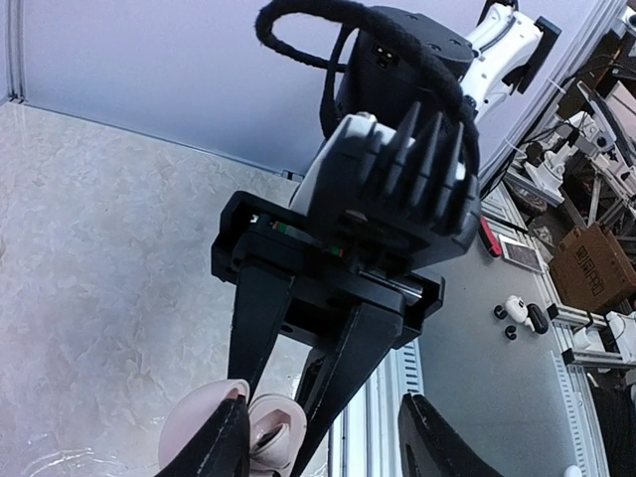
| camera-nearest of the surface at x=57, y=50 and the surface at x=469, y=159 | The surface at x=469, y=159 |
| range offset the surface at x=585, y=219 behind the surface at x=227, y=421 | 2941 mm |
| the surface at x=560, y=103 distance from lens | 517 mm |
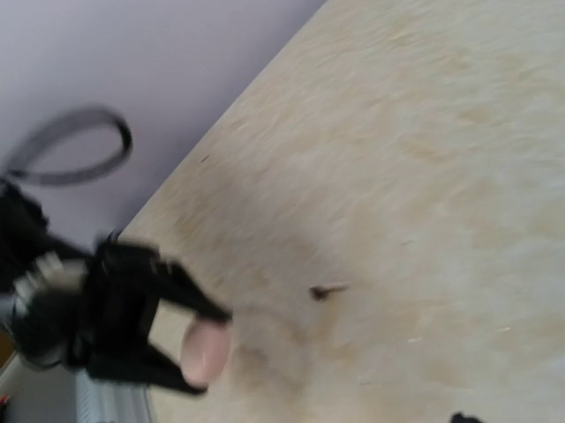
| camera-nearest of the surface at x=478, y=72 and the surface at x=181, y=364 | The surface at x=181, y=364 |
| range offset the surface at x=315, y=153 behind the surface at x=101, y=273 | 223 mm |
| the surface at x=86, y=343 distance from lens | 291 mm |
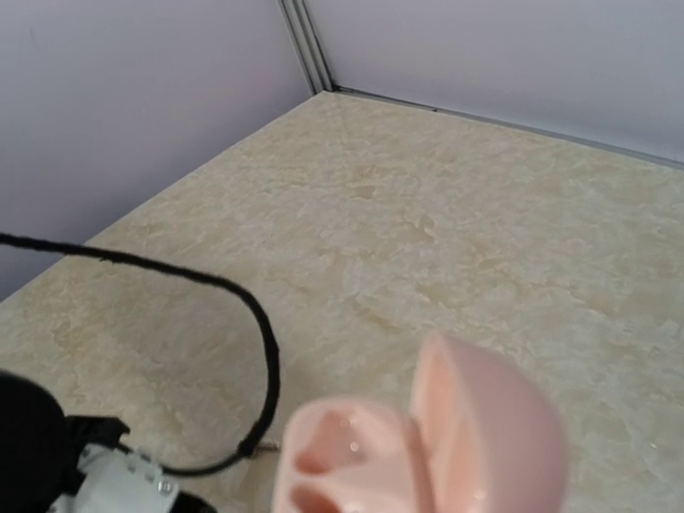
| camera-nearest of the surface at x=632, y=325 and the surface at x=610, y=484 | The surface at x=610, y=484 |
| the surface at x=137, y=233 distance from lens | 751 mm |
